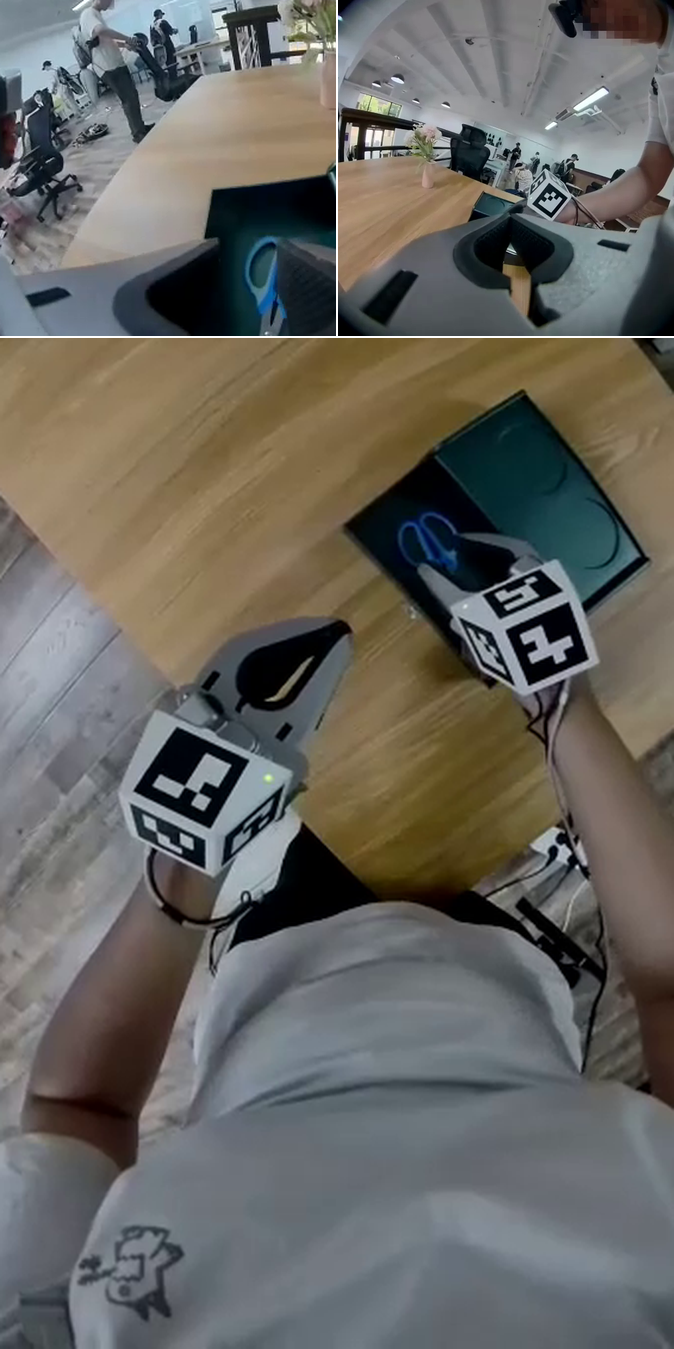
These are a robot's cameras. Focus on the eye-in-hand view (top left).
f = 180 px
1. the depth at the spot at (x=80, y=125) (centimetres)? Number only.
434.1
2. Tell which is farther away: the open dark green box seen at (x=261, y=209) or the spot at (x=135, y=151).
spot at (x=135, y=151)
3. Find the depth of the spot at (x=280, y=141). [centimetres] Number only.
26.7
4. I need to know which is nearer the camera, the spot at (x=193, y=111) or the spot at (x=212, y=147).
spot at (x=212, y=147)
5. How much further from the camera does the spot at (x=167, y=29) appear to be than the spot at (x=164, y=154) (centimetres)? Number only.
314.8
6. Estimate the real-world distance between the open dark green box seen at (x=261, y=209) and the spot at (x=212, y=147). [centimetres] Number only.
18.8
7. What is the Euclidean distance between the spot at (x=167, y=29) and the spot at (x=164, y=154) (centimetres)? Number only.
435.8
